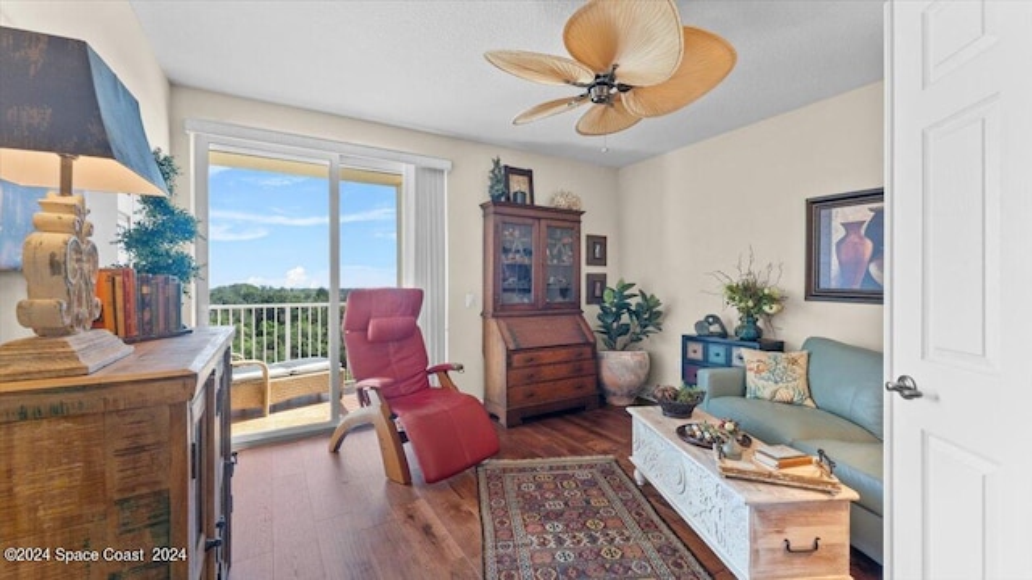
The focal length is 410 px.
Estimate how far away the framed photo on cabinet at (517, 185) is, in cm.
403.9
